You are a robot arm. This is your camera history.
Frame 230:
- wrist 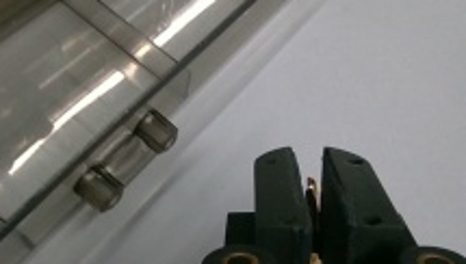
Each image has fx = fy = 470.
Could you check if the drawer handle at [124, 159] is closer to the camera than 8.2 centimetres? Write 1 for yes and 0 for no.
0
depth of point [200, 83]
About 18.1 centimetres.
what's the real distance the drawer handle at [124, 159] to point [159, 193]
About 2.1 centimetres.
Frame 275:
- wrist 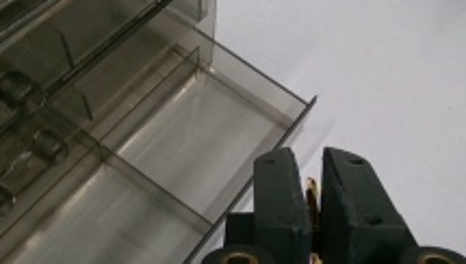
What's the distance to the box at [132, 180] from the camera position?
About 22.7 centimetres.
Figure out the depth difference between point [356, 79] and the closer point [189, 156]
About 3.6 centimetres.
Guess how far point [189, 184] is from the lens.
About 22.8 centimetres.
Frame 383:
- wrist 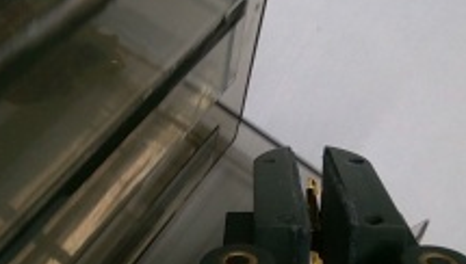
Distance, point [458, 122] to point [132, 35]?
About 15.1 centimetres.
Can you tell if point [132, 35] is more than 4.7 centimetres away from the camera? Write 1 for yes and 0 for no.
1
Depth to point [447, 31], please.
About 20.3 centimetres.
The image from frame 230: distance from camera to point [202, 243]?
About 15.6 centimetres.
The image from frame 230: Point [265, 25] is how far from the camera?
About 20.1 centimetres.
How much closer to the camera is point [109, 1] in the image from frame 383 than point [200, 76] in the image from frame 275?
19.8 centimetres.
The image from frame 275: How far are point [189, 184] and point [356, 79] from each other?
About 11.7 centimetres.
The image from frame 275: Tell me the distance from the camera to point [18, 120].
About 15.5 centimetres.
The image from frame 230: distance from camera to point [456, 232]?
About 17.1 centimetres.
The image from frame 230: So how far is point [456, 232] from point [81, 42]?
About 15.9 centimetres.
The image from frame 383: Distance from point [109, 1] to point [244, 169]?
About 10.5 centimetres.
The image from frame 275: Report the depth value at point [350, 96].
About 26.5 centimetres.
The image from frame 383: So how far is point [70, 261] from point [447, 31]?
About 17.8 centimetres.
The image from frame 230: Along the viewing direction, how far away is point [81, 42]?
About 18.3 centimetres.
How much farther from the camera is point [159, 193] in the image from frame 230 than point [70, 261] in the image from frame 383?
5.3 centimetres.
